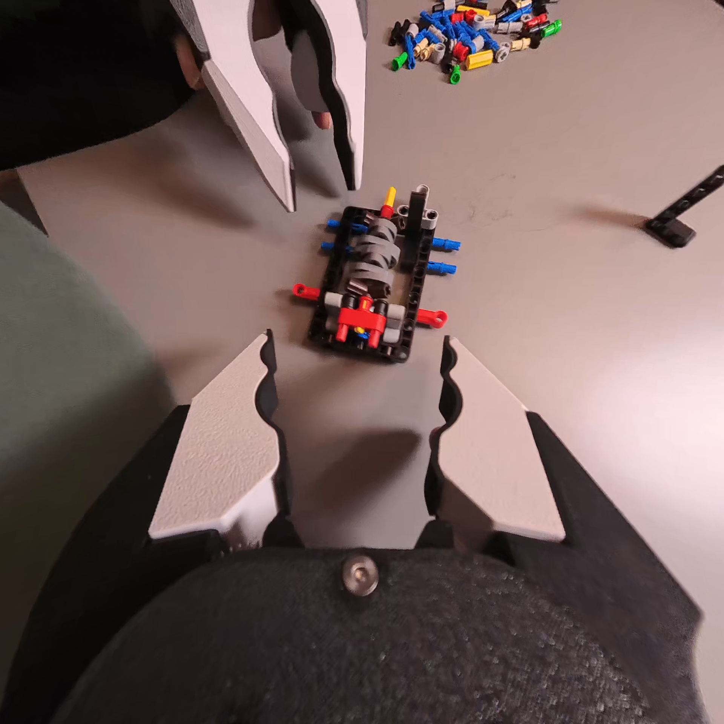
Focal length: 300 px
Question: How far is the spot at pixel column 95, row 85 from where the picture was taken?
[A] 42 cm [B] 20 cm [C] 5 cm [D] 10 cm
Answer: B

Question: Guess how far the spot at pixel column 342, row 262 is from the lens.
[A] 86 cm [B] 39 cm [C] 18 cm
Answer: C

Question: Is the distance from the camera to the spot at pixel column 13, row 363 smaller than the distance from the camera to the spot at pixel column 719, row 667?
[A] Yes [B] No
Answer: A

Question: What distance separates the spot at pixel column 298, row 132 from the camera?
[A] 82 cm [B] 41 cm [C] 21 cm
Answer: C

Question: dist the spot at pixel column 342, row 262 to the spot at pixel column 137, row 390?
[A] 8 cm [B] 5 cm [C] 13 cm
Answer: C

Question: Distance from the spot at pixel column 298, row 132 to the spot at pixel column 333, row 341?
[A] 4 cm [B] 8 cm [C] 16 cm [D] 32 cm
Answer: C

